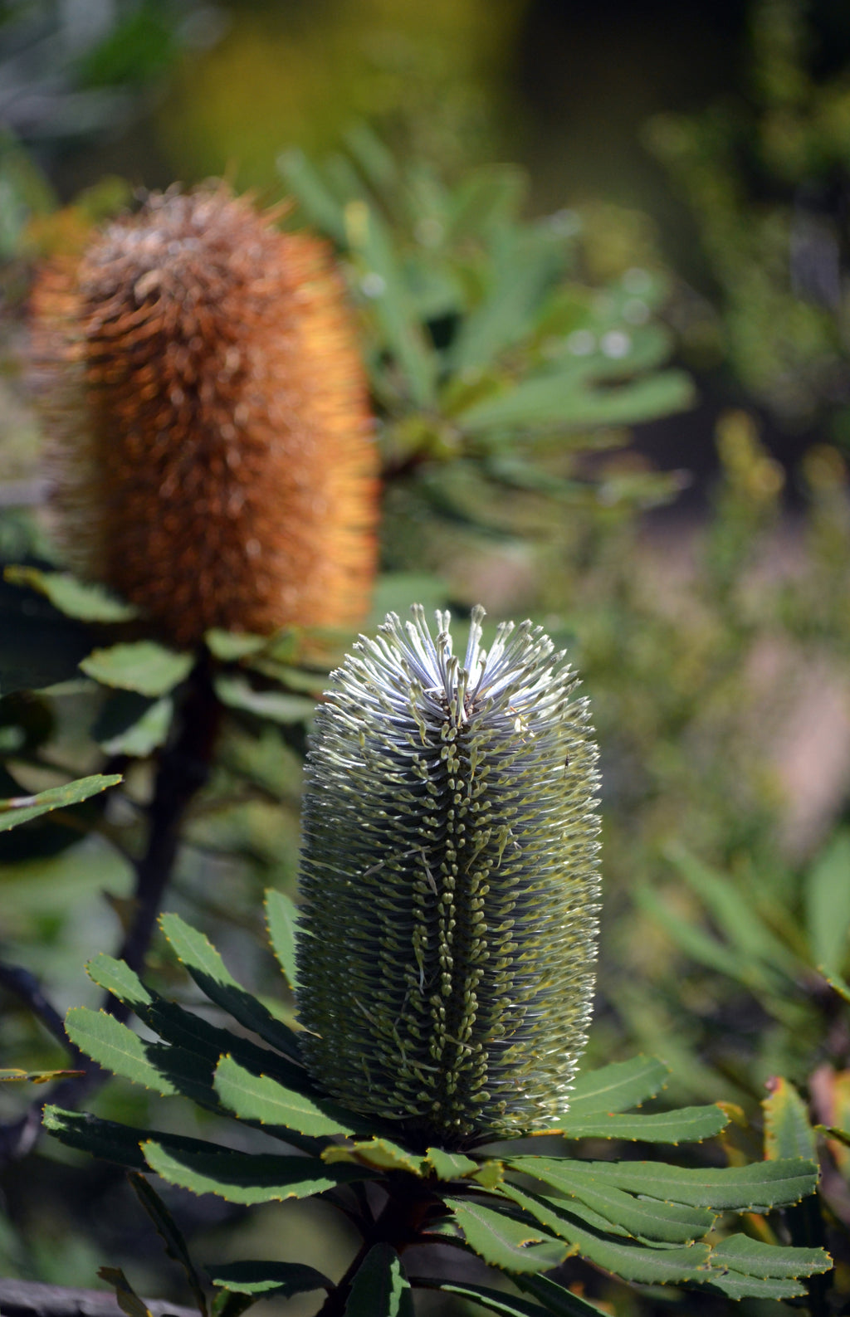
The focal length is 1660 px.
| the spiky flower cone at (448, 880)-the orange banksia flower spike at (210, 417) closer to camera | the spiky flower cone |
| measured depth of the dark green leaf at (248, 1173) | 357 millimetres |
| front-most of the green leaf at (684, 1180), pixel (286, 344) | the green leaf at (684, 1180) |
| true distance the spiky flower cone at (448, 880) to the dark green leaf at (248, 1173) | 78 millimetres |
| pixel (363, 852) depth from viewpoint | 387 millimetres |
